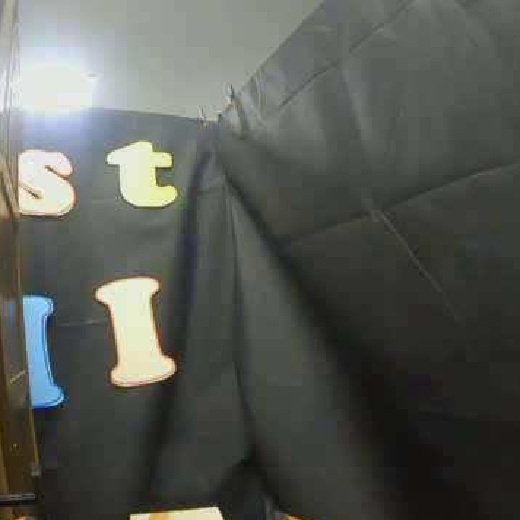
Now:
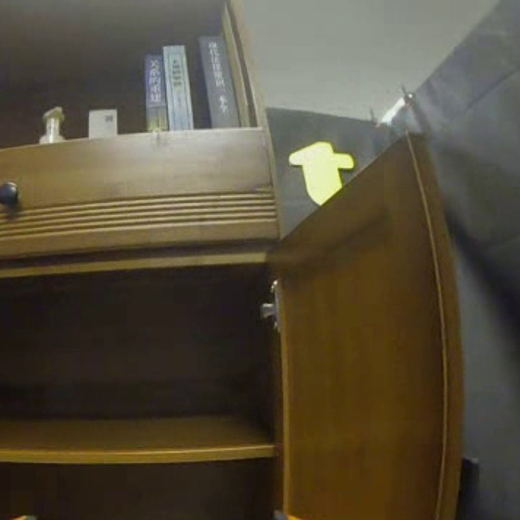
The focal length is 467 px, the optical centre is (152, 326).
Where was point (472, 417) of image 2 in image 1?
[278, 410]
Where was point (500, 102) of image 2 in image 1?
[311, 99]
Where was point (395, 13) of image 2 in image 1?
[244, 13]
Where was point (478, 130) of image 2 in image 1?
[288, 127]
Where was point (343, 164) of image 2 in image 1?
[161, 162]
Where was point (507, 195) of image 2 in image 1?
[309, 191]
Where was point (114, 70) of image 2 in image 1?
out of view
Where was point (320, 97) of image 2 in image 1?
[163, 95]
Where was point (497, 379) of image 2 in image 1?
[298, 373]
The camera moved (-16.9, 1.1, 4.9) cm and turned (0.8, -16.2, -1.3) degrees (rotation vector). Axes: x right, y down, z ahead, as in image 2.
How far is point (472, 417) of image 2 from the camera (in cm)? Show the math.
In image 1: (278, 410)
Lens distortion: too large to triangulate
Estimated depth ≈ 90.5 cm
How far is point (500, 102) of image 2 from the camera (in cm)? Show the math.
In image 1: (311, 99)
Lens distortion: too large to triangulate
Estimated depth ≈ 71.8 cm
